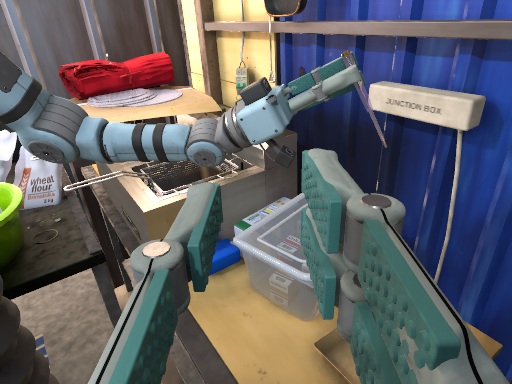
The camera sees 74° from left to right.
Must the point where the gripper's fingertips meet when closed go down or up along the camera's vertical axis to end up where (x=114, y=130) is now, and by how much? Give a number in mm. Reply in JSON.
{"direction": "up", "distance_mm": 106}

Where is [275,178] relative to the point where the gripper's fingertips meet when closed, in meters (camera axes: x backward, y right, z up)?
(-0.763, 0.049, 0.047)

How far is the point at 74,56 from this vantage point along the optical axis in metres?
1.297

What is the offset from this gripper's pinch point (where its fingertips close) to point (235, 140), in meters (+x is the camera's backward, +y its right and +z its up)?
(-0.360, -0.032, 0.086)

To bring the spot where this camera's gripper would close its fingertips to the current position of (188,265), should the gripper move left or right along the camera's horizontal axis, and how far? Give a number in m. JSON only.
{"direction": "left", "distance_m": 0.024}

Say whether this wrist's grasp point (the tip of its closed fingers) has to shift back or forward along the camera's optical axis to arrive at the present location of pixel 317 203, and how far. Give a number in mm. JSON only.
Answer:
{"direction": "back", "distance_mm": 20}

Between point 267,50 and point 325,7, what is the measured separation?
24.2cm

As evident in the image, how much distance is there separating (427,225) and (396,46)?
15.49 inches

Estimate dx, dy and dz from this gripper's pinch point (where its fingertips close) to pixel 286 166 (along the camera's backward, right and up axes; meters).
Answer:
(-0.381, 0.044, 0.050)

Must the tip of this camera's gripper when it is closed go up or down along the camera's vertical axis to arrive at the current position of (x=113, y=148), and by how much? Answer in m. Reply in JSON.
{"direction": "up", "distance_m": 0.079}

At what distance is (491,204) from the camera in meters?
0.649

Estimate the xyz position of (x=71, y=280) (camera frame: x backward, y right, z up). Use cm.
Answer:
(-138.1, -75.2, -36.1)

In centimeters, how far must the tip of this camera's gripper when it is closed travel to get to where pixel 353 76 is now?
34.1

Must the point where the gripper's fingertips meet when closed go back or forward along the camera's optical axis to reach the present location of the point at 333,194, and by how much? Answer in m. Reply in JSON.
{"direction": "back", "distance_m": 0.033}

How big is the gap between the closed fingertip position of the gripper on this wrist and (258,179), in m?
0.732

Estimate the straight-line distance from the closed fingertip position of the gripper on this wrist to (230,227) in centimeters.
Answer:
74.4

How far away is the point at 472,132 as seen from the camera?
63.9cm

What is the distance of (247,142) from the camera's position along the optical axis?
0.493 m

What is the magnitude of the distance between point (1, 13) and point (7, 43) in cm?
9.2

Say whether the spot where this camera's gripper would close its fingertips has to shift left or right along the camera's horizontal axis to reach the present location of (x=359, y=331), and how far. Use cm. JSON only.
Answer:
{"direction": "right", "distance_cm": 2.5}
